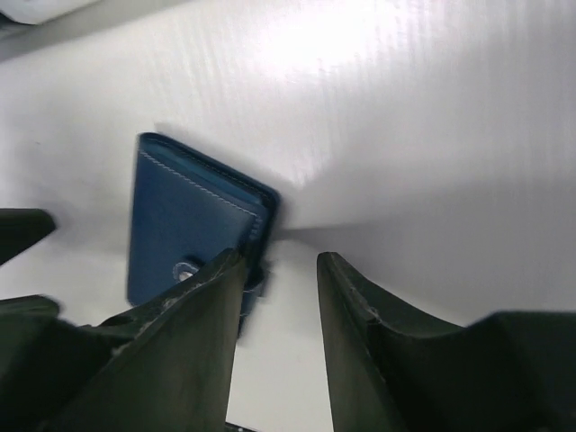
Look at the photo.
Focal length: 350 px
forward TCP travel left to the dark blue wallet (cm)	2
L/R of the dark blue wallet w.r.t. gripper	left
